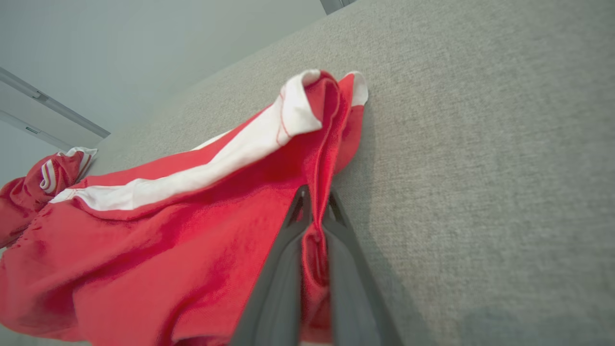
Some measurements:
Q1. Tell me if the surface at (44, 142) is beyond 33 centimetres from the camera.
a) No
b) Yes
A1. b

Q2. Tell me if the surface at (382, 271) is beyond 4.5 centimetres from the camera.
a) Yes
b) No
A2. a

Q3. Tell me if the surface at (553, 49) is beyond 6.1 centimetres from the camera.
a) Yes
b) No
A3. a

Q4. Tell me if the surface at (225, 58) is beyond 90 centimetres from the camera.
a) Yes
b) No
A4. b

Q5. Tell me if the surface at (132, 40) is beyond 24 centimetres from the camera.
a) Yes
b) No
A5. a

